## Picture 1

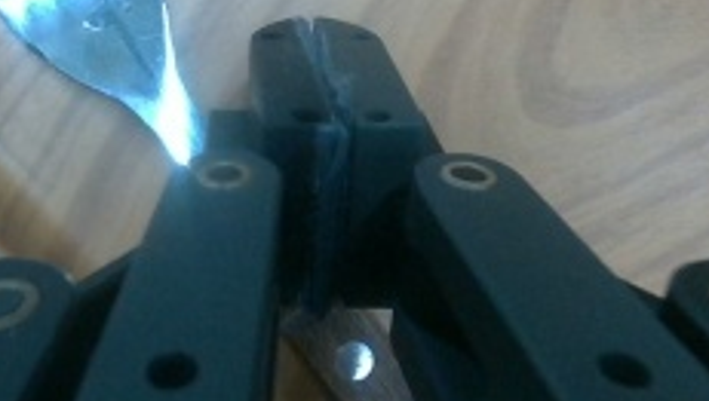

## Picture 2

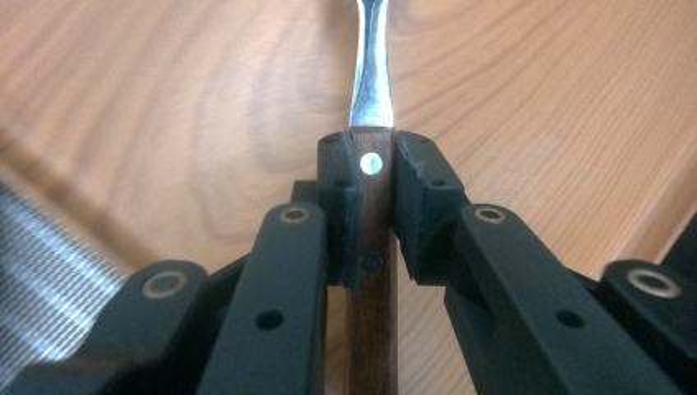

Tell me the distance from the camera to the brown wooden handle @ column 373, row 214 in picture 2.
I'd estimate 10.1 cm.
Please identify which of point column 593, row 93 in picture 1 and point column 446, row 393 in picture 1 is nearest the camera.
That would be point column 446, row 393 in picture 1.
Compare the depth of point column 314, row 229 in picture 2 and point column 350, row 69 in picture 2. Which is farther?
Point column 350, row 69 in picture 2, I'd say.
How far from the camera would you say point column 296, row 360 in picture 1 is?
10.3 cm or so.
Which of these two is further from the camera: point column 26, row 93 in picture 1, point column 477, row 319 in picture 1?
Point column 26, row 93 in picture 1 lies farther out.
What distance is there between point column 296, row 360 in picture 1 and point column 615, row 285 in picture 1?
Somewhere around 5.1 cm.
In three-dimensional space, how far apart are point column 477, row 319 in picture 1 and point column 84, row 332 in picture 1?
My estimate is 3.8 cm.
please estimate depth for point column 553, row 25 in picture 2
Maybe 14.8 cm.
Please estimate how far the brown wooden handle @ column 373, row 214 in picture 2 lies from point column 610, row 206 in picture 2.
It's about 11.7 cm.
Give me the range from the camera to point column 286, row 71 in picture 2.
12.5 cm from the camera.
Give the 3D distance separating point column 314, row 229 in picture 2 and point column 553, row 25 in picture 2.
My estimate is 14.1 cm.
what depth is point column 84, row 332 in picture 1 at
About 6.4 cm.
